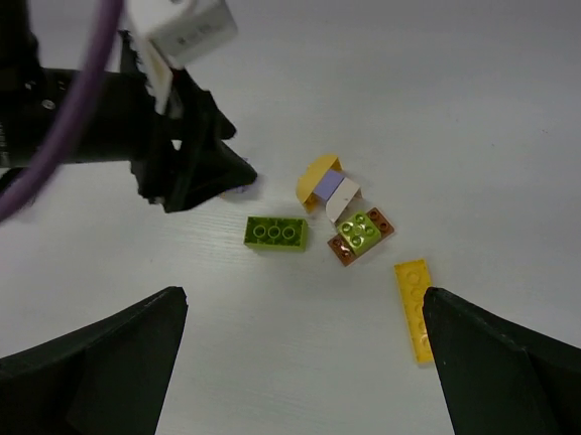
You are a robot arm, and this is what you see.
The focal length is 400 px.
the lime green brick at <275, 234> span: 2.7 inches
gripper opening for the lime green brick at <275, 234>: 1.3 inches
